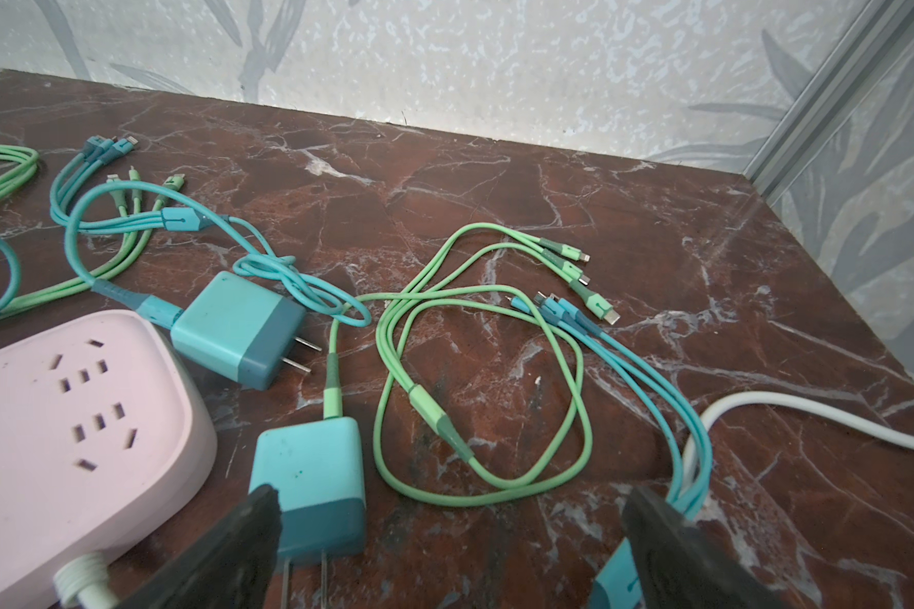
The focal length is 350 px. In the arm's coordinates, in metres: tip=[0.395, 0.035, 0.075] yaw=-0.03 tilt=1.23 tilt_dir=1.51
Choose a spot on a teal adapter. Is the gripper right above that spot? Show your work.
Teal adapter: at (308, 458)
Going straight down, the gripper lands at: (431, 552)
Error right in the picture ≈ -0.051 m
Error up in the picture ≈ 0.024 m
Picture right, in the arm's axes = (cos(yaw), sin(yaw)) = (cos(-0.03), sin(-0.03)) = (1.000, -0.030)
Picture up, in the arm's axes = (-sin(yaw), cos(yaw)) = (0.030, 1.000)
Move = error right · picture right + error up · picture up = -0.051 · (1.000, -0.030) + 0.024 · (0.030, 1.000) = (-0.050, 0.026) m
Target = tip + move = (0.395, 0.035) + (-0.050, 0.026) = (0.345, 0.061) m
Distance to move = √((-0.050)² + 0.026²) = 0.056 m
Lined up (within 0.02 m)? 0.056 ≥ 0.02, so no
